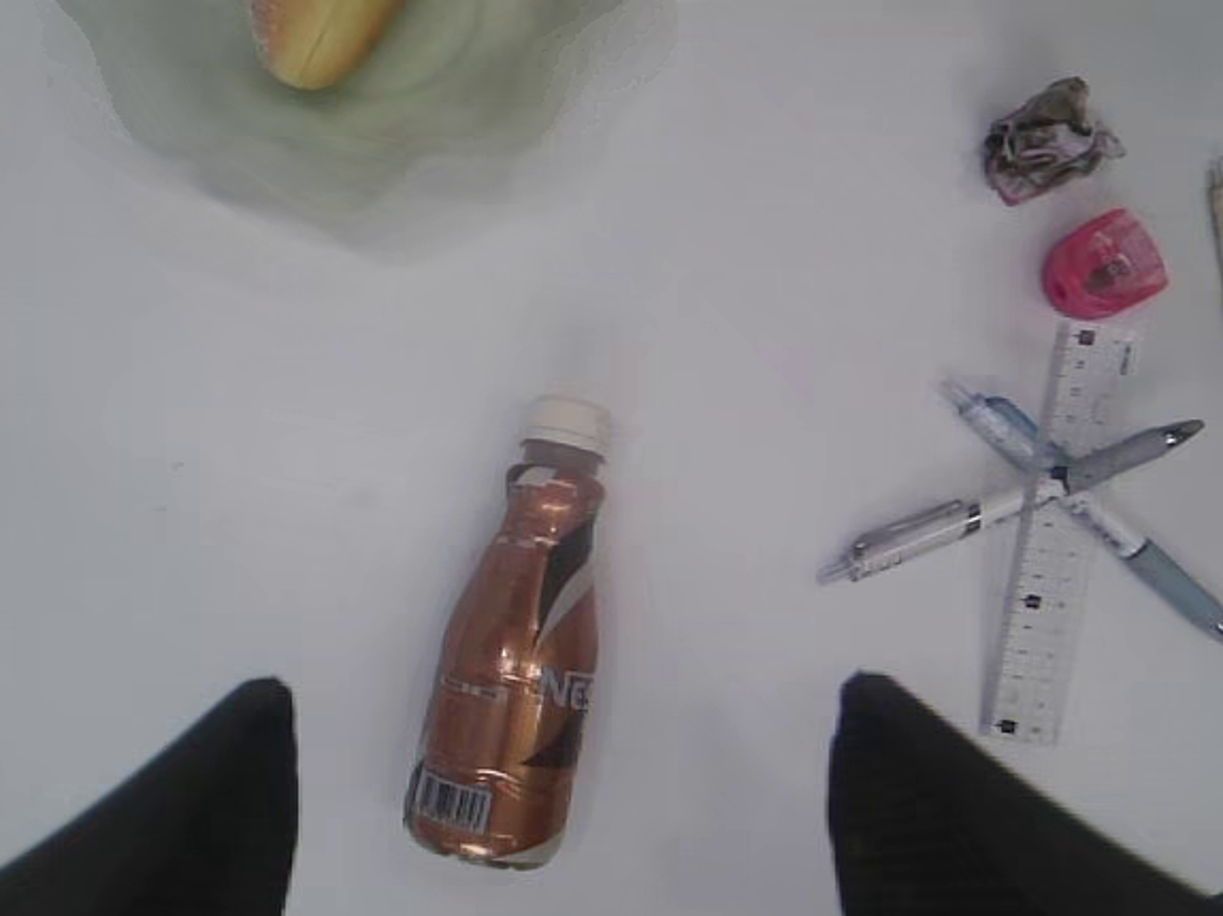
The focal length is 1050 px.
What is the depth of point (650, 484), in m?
0.420
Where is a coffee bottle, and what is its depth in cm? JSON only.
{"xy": [510, 691], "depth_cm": 35.8}
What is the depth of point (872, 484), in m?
0.417
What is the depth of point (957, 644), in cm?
41.1
